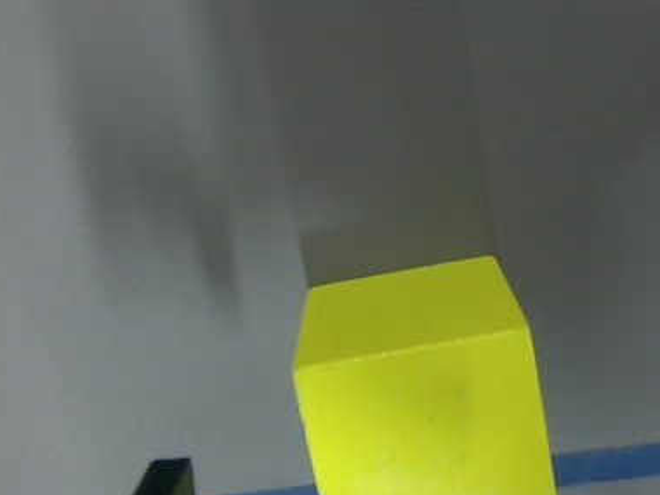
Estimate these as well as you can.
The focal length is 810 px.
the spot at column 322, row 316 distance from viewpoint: 8 inches
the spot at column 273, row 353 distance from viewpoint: 9 inches
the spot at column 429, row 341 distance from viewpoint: 7 inches
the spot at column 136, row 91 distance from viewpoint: 8 inches
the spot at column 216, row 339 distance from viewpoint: 9 inches
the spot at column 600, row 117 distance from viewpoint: 8 inches
